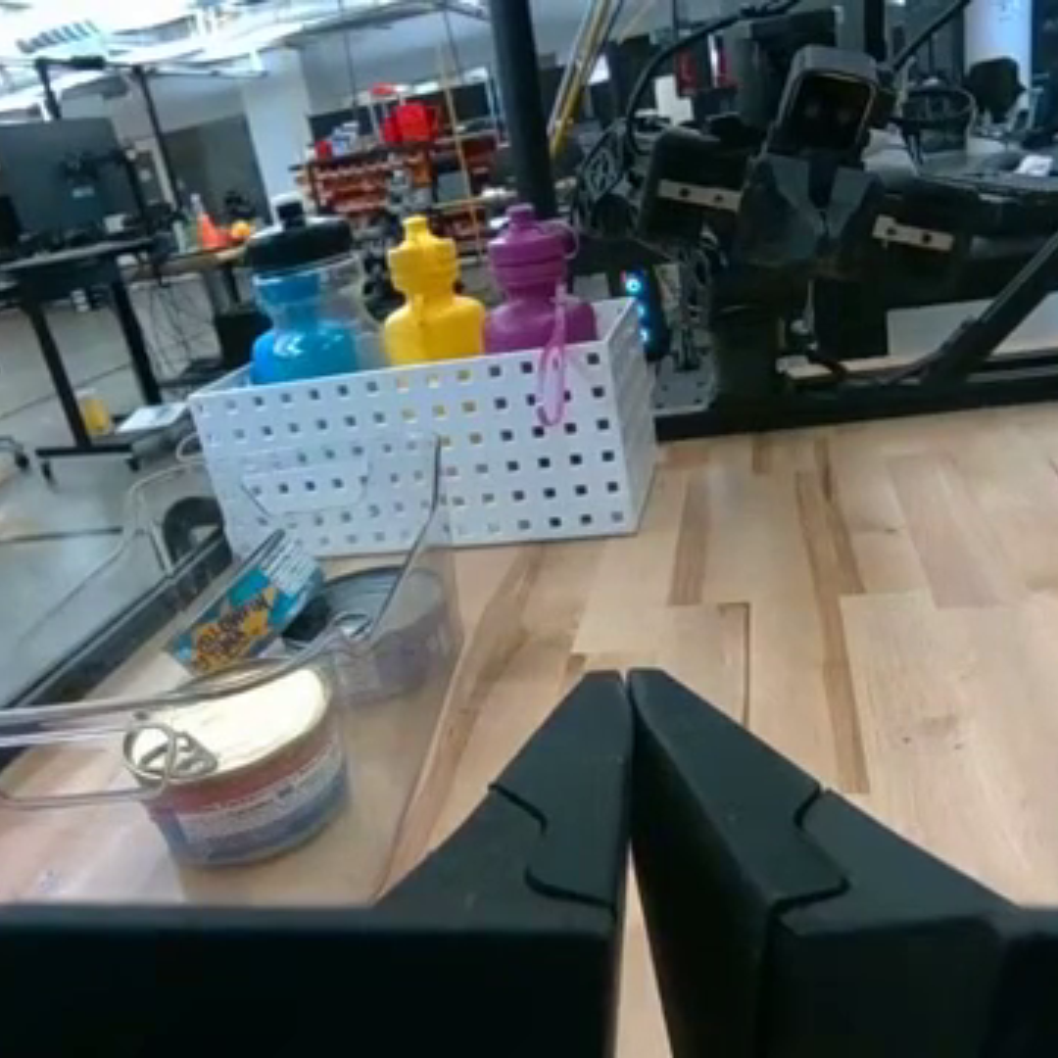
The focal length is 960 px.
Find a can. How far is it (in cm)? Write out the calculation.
Location: (248, 765)
Opposite edges: (153, 795), (341, 749)
Apparent span = sqrt((341 - 153)^2 + (795 - 749)^2) = 194 px
Real span ≈ 7.2 cm
Depth = focal length * real span / apparent span = 960 * 7.2 / 194 = 35.6 cm
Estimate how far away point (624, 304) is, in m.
0.668
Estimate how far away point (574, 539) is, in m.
0.606
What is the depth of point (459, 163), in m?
4.818
